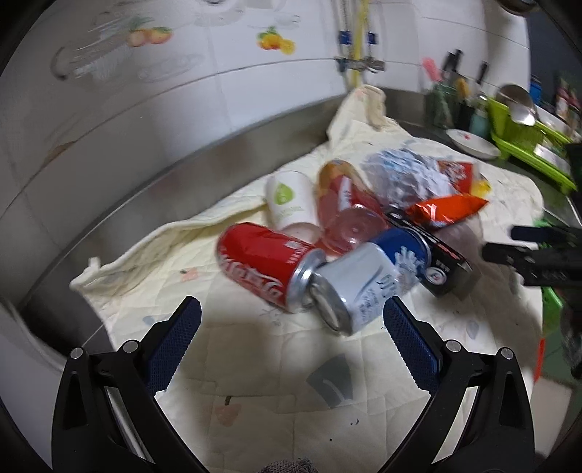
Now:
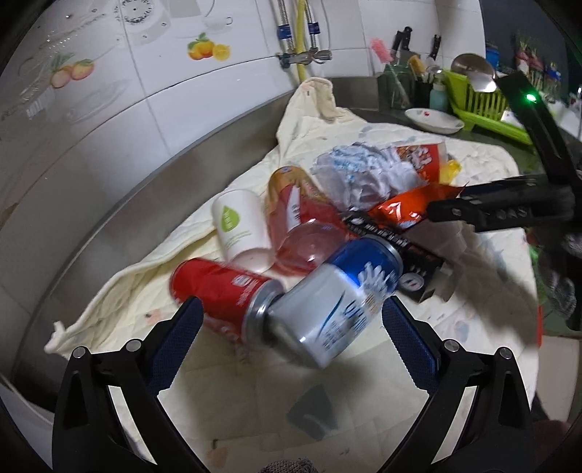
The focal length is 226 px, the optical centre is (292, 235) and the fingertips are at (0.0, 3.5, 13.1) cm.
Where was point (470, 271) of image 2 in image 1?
[486, 279]
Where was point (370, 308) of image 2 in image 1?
[401, 285]
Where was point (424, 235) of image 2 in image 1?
[451, 237]
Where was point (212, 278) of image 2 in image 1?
[264, 241]
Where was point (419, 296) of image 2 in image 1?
[439, 290]
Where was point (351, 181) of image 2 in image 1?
[396, 180]
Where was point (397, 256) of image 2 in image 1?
[427, 248]
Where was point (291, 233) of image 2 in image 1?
[341, 213]
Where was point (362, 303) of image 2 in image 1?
[395, 278]
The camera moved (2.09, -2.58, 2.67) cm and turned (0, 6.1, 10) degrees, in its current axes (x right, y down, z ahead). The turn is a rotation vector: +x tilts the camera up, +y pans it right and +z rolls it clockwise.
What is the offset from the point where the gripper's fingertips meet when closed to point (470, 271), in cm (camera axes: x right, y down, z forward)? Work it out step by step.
Match in image 1: (486, 279)
Lens distortion: too large to triangulate
Estimated depth ≈ 19.3 cm
Right of the camera ≈ 20.1 cm
Down from the camera ≈ 4.0 cm
From the fingertips = (right, down, depth) − fingertips = (20.1, 4.0, 19.3) − (0.0, 3.5, 13.1) = (20.1, 0.5, 6.2) cm
Between the fingers? no
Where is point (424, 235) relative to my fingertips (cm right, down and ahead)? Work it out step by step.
Match in image 1: (451, 237)
Lens distortion: too large to triangulate
Estimated depth ≈ 18.9 cm
Right of the camera ≈ 12.6 cm
Down from the camera ≈ 0.1 cm
From the fingertips = (right, down, depth) − fingertips = (12.6, 0.1, 18.9) − (0.0, 3.5, 13.1) = (12.6, -3.4, 5.8) cm
Between the fingers? no
